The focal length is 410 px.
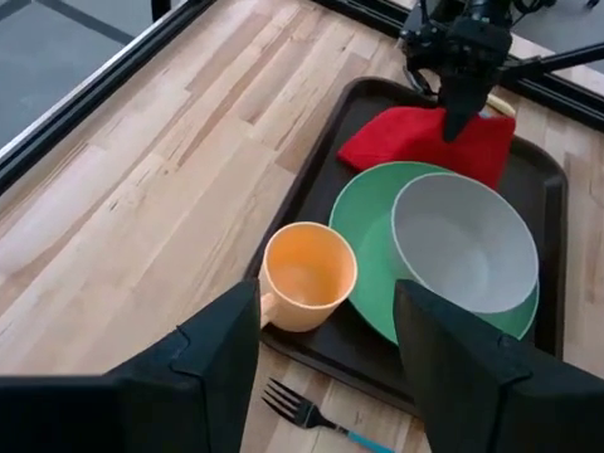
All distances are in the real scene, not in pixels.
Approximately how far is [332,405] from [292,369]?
0.05m

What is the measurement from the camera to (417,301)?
90 mm

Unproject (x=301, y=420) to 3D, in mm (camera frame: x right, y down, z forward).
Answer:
(-1, 183, 381)

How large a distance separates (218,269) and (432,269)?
0.815ft

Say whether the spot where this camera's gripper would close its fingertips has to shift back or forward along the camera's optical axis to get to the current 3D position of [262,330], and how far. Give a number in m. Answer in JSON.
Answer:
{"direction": "forward", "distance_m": 0.301}

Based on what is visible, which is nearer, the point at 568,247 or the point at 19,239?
the point at 19,239

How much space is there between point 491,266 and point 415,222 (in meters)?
0.10

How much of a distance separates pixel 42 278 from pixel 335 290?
293 mm

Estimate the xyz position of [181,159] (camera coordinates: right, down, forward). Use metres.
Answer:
(-0.151, -0.084, 0.509)

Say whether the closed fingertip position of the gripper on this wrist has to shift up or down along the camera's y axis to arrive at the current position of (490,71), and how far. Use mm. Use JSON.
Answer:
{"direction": "up", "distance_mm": 190}

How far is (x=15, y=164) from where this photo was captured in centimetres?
44.0

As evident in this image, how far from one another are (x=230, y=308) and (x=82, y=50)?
1919 millimetres

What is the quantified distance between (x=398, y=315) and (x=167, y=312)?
352mm

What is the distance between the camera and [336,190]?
52.9cm

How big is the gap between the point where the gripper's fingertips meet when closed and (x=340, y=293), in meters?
0.28

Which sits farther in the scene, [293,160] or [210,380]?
[293,160]

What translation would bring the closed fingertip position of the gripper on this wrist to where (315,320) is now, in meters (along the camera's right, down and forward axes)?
(0.004, 0.068, 0.271)

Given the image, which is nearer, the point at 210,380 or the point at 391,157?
the point at 210,380

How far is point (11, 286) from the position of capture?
391 millimetres

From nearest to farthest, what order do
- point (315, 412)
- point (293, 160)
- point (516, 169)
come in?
point (315, 412) → point (293, 160) → point (516, 169)

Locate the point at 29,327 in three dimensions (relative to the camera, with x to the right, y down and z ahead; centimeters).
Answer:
(-25.6, 9.5, 37.5)

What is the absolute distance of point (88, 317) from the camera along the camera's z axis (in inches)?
15.37

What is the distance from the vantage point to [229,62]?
618mm

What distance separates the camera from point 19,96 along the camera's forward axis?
1.46m

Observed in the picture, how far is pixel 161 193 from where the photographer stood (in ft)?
1.57

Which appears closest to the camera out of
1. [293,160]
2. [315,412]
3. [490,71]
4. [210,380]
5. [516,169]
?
[210,380]

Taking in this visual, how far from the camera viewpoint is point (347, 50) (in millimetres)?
691
